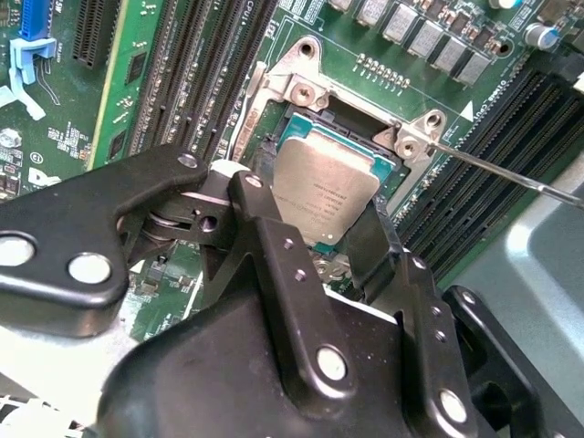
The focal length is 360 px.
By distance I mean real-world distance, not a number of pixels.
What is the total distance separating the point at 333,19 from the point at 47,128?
11.8 centimetres

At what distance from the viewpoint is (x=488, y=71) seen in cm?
13.0

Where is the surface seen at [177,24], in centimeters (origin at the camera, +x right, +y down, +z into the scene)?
(-3.8, -6.4, 11.9)

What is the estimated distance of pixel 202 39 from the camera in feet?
0.40

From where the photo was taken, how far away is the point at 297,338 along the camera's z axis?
2.45 inches

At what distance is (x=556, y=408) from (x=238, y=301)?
8.2cm

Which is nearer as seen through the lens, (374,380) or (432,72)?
(374,380)

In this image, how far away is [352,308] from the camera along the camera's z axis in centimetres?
8.8

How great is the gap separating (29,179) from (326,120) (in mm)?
130

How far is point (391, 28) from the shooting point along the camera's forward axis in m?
0.12

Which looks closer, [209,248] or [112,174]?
[112,174]

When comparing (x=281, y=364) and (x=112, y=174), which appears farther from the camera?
(x=112, y=174)

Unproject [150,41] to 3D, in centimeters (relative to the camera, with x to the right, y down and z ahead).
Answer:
(-4.7, -5.8, 11.9)

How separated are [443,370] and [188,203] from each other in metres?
0.08

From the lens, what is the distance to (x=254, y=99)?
135 mm

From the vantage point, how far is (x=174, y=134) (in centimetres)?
14.1

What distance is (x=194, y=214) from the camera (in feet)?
0.34

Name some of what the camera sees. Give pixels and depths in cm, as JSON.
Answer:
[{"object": "thin metal lever", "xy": [511, 174], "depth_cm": 10.2}, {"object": "cpu", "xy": [324, 182], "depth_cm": 14.5}]
